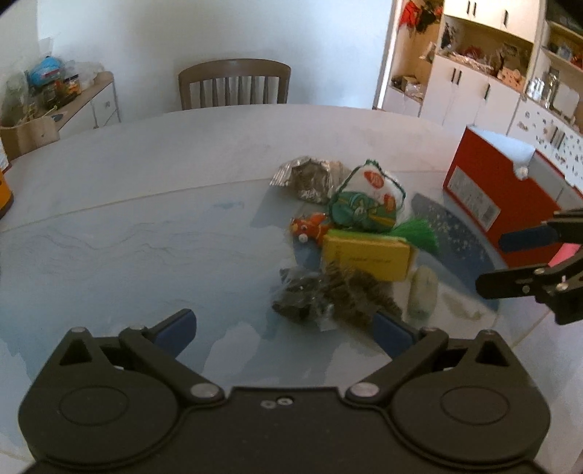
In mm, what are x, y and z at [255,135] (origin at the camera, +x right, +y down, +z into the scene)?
(-47, -183, 408)

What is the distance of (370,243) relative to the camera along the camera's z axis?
0.649 feet

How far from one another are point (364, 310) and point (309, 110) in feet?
1.50

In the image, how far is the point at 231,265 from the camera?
223 millimetres

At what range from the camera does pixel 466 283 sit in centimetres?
22.5

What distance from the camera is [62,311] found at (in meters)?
0.17

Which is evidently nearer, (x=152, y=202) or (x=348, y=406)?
(x=348, y=406)

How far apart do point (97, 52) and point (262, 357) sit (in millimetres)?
1204

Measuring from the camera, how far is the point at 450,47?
153.6 centimetres

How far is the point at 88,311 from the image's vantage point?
0.583 feet

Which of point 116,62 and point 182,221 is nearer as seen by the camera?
point 182,221

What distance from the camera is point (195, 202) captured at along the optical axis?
0.28 metres

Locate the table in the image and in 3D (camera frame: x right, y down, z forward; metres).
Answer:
(146, 182), at (-0.172, -0.082, 0.299)

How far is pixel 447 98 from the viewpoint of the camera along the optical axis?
5.627 ft

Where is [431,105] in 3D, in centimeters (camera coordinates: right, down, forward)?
(130.4, -127.6, 190.9)

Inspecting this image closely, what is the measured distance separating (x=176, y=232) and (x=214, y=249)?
0.150 feet

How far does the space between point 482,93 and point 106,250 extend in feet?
7.64

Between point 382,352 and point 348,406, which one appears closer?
point 348,406
